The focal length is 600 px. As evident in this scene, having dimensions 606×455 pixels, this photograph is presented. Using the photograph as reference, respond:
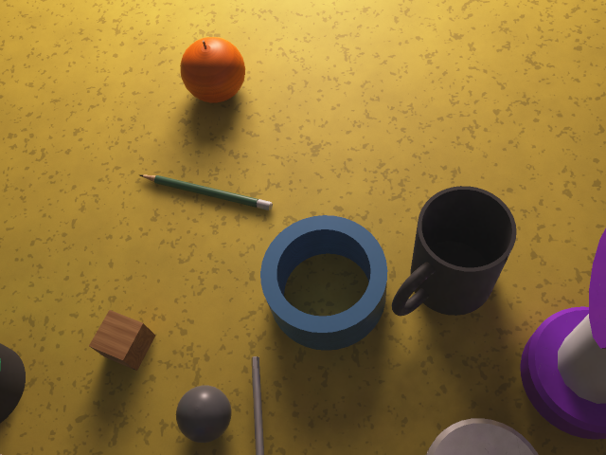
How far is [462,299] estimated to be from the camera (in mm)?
472

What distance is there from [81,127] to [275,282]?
0.306m

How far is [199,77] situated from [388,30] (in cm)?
22.0

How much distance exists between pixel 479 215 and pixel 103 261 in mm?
341

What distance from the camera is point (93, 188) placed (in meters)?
0.604

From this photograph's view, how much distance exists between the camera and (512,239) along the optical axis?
1.420 feet

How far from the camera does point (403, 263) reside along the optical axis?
53.3cm

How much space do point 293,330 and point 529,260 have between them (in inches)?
8.53

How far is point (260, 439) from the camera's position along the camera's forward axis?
0.461 metres

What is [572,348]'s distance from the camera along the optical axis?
414 mm

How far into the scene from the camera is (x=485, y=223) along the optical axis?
48.3 cm

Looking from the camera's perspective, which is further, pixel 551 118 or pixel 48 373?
pixel 551 118

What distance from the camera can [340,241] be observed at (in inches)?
20.33

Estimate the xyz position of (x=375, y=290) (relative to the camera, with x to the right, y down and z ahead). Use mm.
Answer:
(57, 50, 473)

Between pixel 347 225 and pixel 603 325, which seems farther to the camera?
pixel 347 225

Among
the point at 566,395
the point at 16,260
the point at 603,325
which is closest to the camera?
the point at 603,325

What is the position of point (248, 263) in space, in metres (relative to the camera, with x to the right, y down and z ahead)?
(-0.050, 0.033, 0.548)
